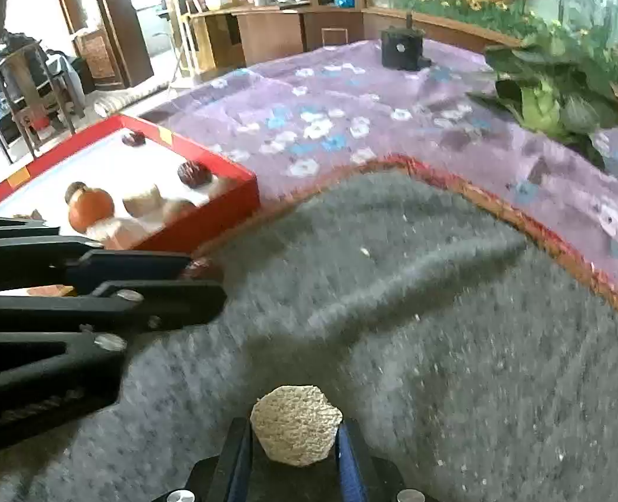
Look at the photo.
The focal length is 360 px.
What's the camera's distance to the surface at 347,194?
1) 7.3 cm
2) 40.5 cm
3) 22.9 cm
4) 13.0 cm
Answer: 3
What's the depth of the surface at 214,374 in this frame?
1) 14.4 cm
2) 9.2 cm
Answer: 1
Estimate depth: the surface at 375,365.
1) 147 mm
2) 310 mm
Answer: 1
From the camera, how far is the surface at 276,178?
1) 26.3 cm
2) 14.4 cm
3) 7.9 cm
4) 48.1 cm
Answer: 1
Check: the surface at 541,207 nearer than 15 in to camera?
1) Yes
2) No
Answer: 1
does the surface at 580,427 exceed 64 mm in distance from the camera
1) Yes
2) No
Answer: 1
